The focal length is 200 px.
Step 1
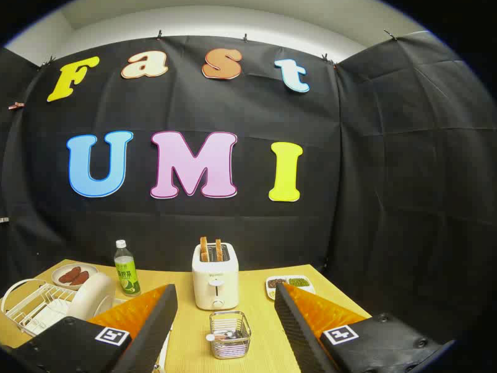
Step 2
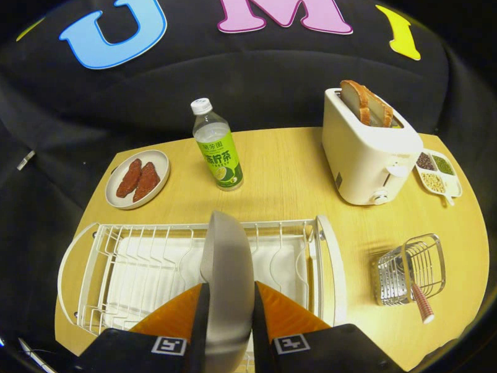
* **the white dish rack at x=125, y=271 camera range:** 0.302 metres
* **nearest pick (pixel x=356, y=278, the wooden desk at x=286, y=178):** pixel x=356, y=278
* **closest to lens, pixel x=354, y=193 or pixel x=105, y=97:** pixel x=354, y=193
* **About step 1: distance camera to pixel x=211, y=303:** 0.433 metres
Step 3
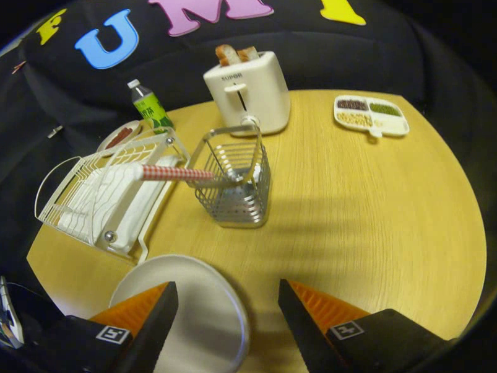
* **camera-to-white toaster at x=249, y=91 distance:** 0.299 metres
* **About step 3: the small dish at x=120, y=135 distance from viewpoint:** 0.620 metres
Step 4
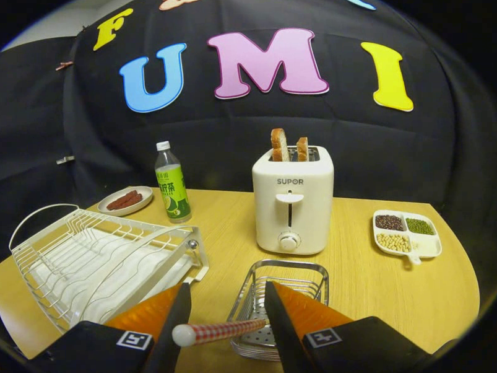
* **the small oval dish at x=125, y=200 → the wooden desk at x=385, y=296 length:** 0.703 metres
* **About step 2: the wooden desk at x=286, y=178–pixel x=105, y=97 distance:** 0.563 metres
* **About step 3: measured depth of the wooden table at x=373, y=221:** 0.207 metres
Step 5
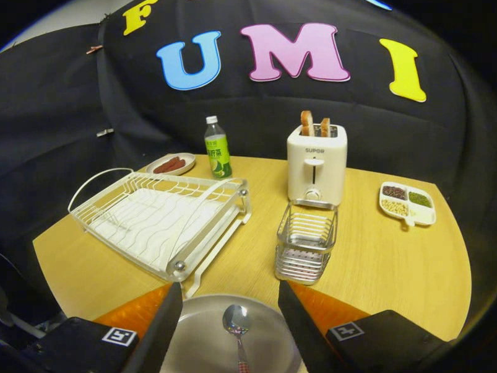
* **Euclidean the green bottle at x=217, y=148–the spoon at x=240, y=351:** 0.501 metres
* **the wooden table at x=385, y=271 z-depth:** 0.241 metres
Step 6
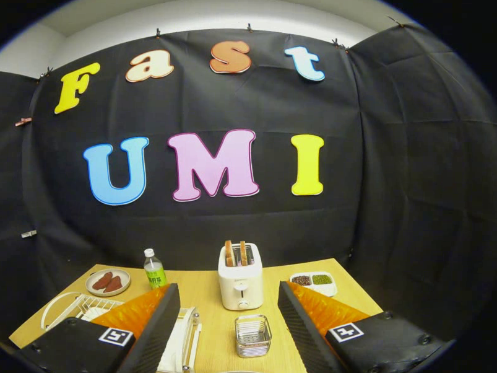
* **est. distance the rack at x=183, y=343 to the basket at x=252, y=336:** 0.169 metres
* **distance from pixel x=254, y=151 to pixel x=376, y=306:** 0.776 metres
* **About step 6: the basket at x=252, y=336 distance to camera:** 0.356 metres
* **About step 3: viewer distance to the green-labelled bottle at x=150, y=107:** 0.430 metres
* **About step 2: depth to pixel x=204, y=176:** 0.453 metres
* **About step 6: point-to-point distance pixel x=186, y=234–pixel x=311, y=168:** 0.617 metres
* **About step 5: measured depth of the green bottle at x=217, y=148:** 0.525 metres
